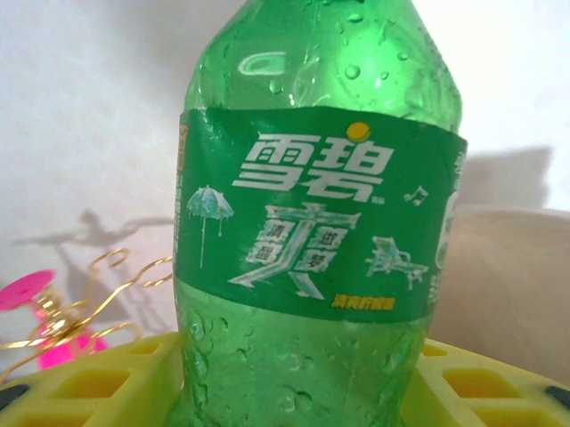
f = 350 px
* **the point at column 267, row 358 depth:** 6.3 cm.
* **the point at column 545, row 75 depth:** 34.7 cm.
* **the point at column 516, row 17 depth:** 32.7 cm.
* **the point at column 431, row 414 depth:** 6.7 cm.
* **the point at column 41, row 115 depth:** 43.6 cm.
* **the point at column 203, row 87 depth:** 7.1 cm.
